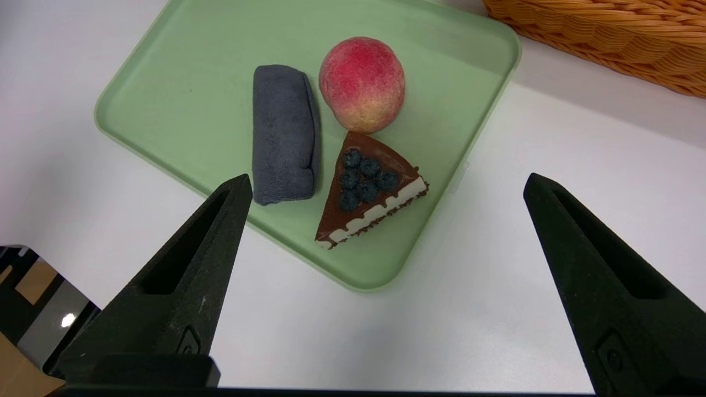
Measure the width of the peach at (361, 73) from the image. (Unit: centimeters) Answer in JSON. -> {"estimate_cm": 6.5}
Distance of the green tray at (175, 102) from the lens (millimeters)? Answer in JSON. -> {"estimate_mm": 381}
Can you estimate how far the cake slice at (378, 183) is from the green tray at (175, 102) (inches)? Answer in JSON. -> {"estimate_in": 10.2}
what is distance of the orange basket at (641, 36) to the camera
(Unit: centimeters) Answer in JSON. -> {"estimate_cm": 24.1}
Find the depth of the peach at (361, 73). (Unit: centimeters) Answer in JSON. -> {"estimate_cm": 26.5}
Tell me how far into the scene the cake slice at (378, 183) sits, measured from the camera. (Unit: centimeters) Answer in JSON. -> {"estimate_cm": 26.1}
